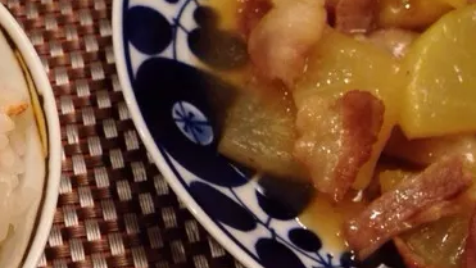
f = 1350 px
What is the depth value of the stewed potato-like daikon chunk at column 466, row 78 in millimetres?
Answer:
about 287 mm
